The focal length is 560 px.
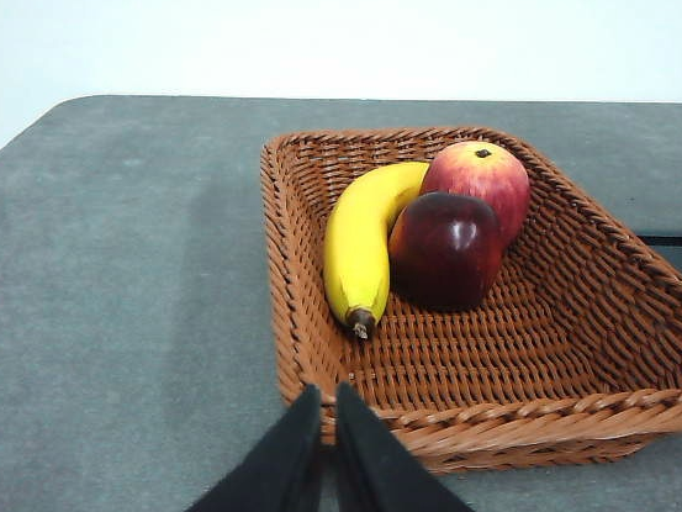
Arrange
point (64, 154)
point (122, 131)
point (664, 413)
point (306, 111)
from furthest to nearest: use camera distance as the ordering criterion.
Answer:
1. point (306, 111)
2. point (122, 131)
3. point (64, 154)
4. point (664, 413)

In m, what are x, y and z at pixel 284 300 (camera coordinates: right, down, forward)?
(-0.025, 0.020, 0.245)

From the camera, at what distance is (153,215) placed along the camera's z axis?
445mm

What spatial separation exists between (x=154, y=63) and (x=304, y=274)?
20.38 inches

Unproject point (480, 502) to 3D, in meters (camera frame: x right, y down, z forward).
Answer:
(0.058, 0.103, 0.235)

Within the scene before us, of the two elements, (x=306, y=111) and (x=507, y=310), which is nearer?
(x=507, y=310)

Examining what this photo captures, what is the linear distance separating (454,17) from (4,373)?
0.610 metres

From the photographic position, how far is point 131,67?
0.685m

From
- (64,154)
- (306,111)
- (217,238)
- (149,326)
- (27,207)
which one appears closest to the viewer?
(149,326)

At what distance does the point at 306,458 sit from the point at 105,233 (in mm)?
370

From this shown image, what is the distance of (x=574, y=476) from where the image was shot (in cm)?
24.8

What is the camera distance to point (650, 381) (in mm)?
263

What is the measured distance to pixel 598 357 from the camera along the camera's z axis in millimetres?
290

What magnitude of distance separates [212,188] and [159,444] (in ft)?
0.917

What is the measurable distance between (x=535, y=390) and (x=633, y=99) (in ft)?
2.027

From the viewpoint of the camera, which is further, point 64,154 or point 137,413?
point 64,154

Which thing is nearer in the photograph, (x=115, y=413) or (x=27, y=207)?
(x=115, y=413)

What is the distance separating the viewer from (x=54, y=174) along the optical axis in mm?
505

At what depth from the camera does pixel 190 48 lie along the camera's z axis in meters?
0.681

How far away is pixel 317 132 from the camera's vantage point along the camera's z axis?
42.4 cm

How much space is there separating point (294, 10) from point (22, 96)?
1.146 ft

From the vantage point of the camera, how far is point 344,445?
0.102 meters

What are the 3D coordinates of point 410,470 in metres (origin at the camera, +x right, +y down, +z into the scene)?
(0.010, 0.033, 0.085)
